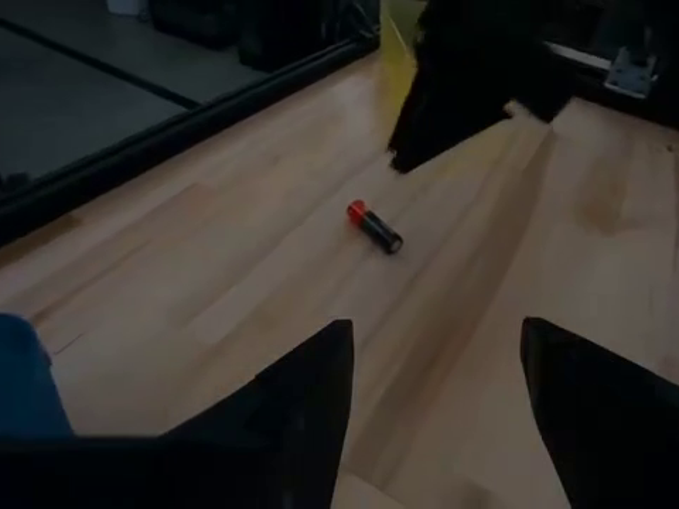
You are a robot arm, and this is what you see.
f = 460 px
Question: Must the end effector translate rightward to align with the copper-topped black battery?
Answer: Nope.

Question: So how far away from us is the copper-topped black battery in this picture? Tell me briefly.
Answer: Approximately 0.326 meters.

